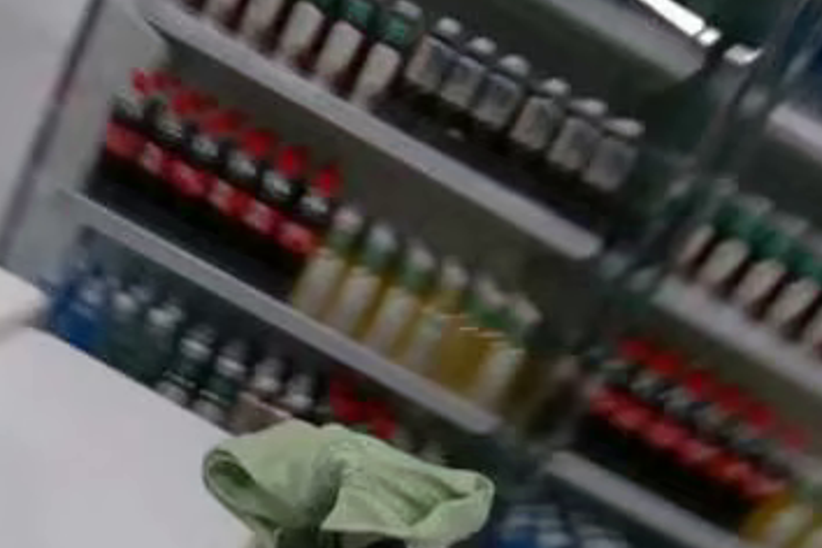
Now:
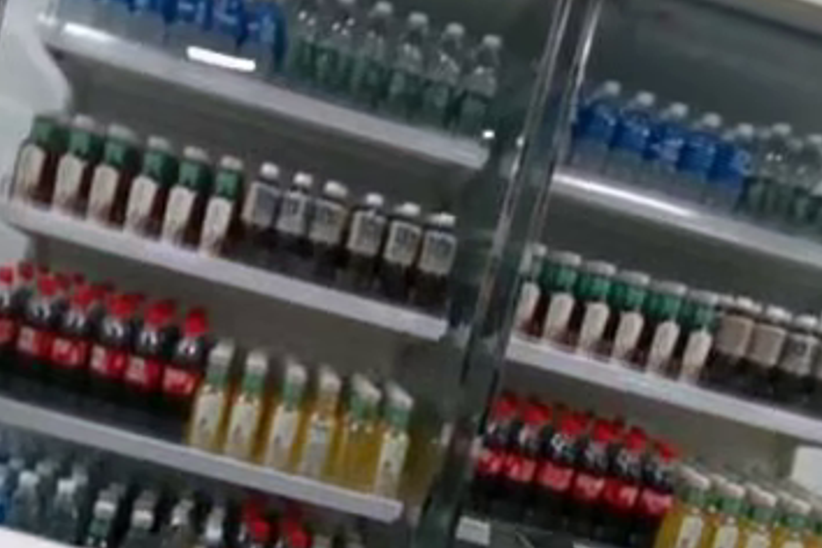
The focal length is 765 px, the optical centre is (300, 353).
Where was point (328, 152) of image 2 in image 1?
[519, 20]
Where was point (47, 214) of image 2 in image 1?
[195, 23]
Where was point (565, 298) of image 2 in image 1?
[736, 247]
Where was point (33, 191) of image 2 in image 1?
out of view
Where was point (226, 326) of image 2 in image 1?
[359, 190]
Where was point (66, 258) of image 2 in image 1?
[203, 76]
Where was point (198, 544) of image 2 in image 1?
[280, 407]
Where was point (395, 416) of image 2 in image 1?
[514, 328]
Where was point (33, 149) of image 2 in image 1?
out of view
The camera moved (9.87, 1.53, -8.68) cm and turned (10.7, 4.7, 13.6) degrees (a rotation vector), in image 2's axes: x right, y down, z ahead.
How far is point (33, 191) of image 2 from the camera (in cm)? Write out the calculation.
In image 1: out of view, so can't triangulate
Estimated depth ≈ 146.4 cm
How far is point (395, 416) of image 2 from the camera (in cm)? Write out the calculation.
In image 1: (514, 328)
Lens distortion: small
Corrected for the turn = (514, 328) rotated by (-10.7, -4.7, -13.6) degrees = (454, 428)
Shift in x = 454 - 395 = 59 px
Pixels from centre = 454 - 300 = 154 px
Depth = (focal length · move right - pixels from centre · move ahead) / shift = (765 · 9.87 - 154 · (-8.68)) / 59 = (7550.55 - (-1336.72)) / 59 = 8887.27 / 59 = 150.6 cm
